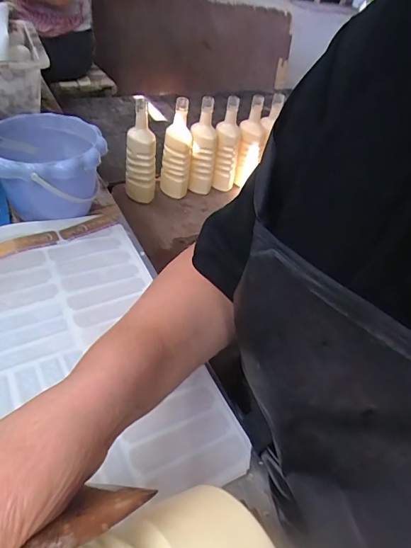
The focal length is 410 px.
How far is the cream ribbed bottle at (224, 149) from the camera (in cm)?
116.1
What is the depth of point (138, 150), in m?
1.026
